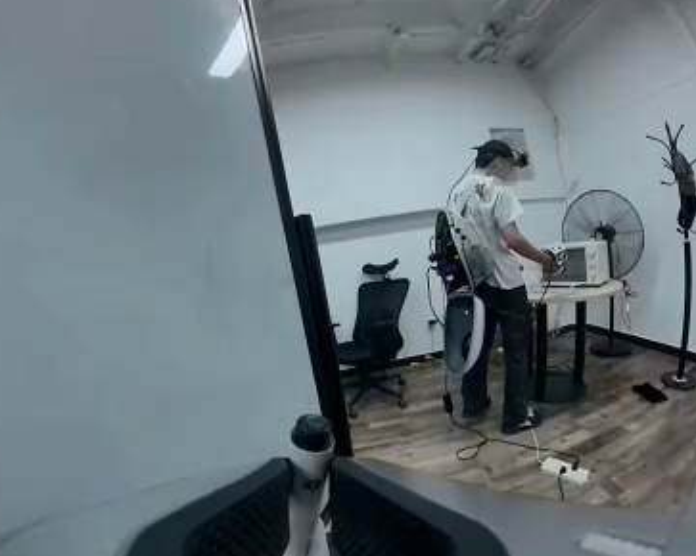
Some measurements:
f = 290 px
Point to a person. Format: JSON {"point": [491, 303]}
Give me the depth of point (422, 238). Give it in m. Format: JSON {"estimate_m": 2.84}
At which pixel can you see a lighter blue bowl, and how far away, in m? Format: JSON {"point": null, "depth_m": null}
